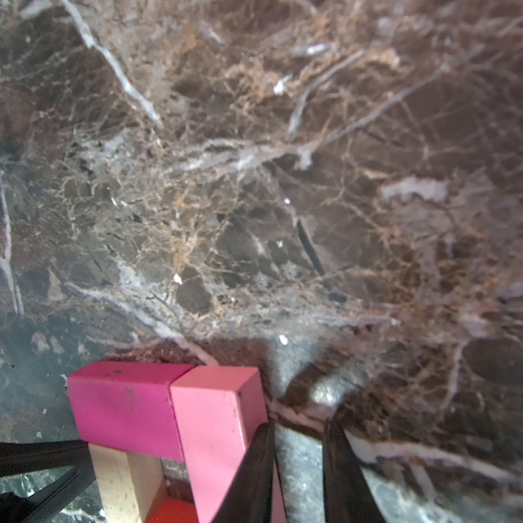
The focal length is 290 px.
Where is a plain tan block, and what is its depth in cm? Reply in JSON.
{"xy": [129, 473], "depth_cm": 12.0}
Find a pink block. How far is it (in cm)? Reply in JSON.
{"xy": [216, 396], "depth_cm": 9.3}
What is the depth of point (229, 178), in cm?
9.5
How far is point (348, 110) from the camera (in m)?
0.08
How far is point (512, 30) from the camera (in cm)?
6.3
